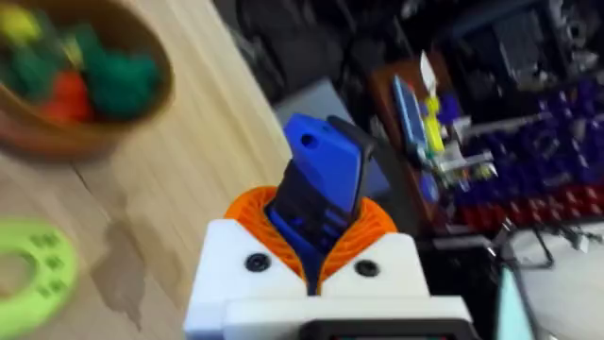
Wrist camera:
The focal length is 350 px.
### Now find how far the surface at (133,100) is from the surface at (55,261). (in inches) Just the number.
5.5

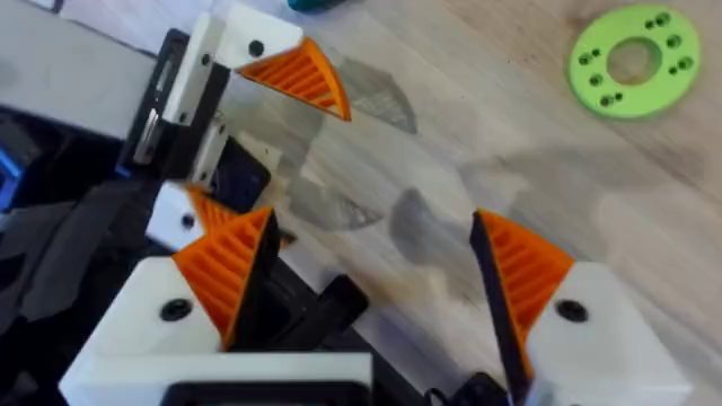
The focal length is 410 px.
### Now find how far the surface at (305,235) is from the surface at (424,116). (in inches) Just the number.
7.2

